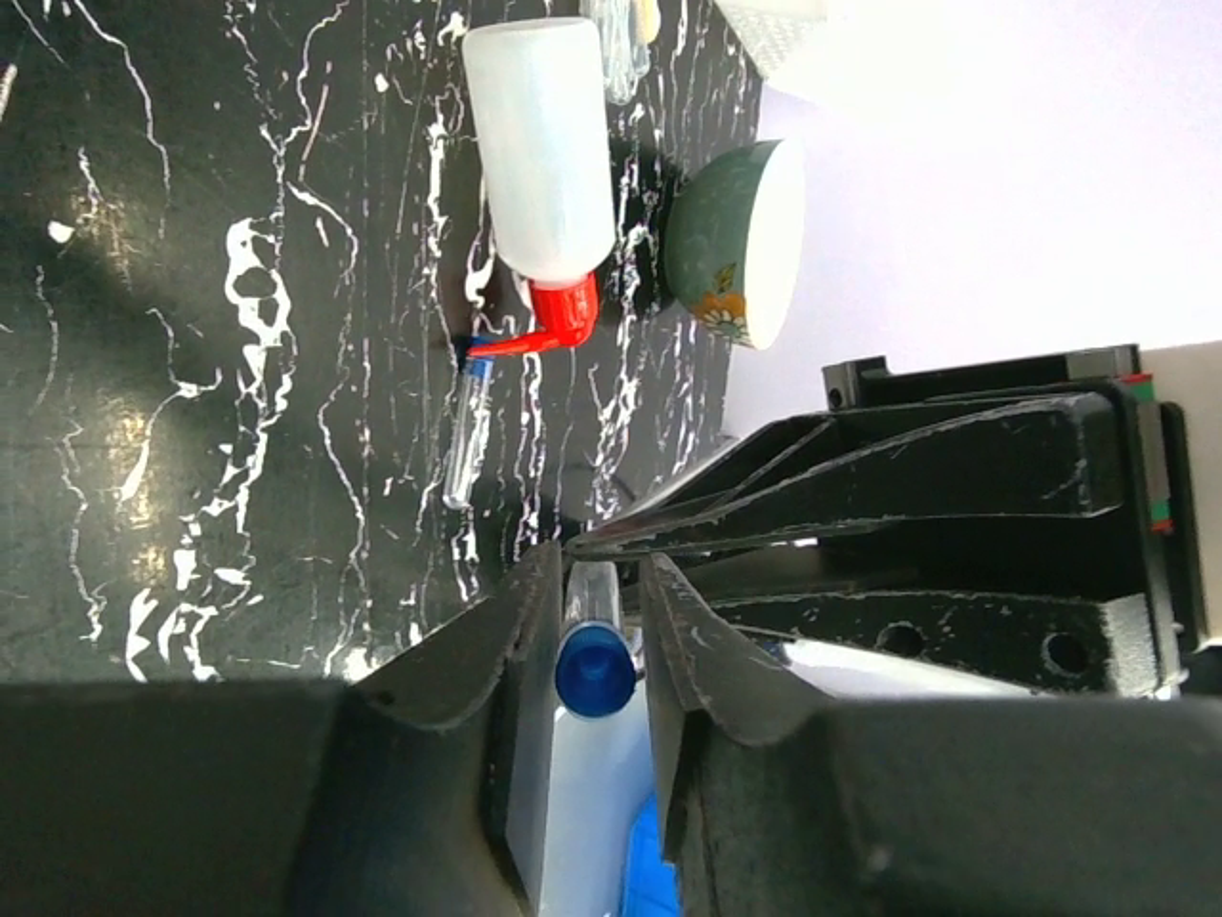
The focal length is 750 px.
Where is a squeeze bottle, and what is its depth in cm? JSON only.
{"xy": [531, 67], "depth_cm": 30.2}
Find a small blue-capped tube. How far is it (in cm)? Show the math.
Position in the image: (468, 440)
Endpoints: (458, 508), (480, 358)
Size in pixels = sqrt((480 - 458)^2 + (508 - 358)^2) = 152 px
Real size: about 7.8 cm
Depth = focal length * real size / size in pixels = 750 * 7.8 / 152 = 38.5 cm
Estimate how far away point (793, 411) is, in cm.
82.8
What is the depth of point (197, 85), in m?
0.223
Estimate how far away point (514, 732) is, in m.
0.072
